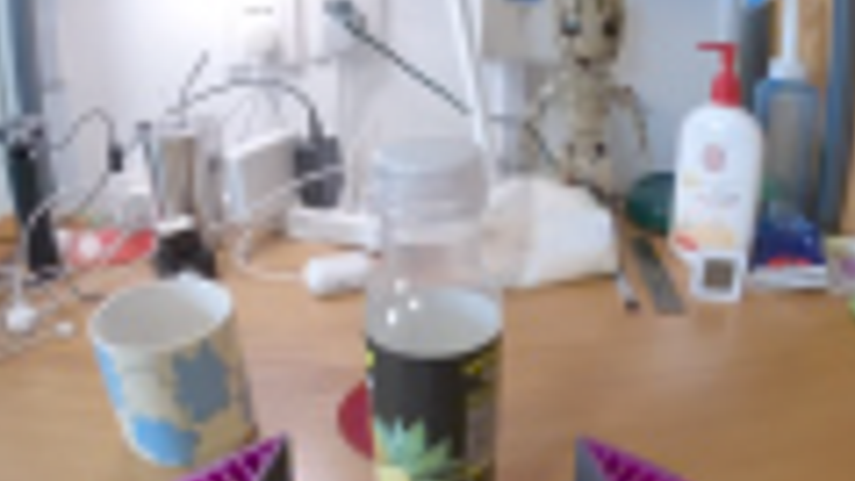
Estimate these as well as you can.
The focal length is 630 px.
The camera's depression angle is 23°.
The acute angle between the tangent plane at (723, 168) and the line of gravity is 1°.
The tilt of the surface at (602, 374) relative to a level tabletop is 0°.
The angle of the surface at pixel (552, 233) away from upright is 22°.
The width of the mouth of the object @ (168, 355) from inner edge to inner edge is 8 cm.
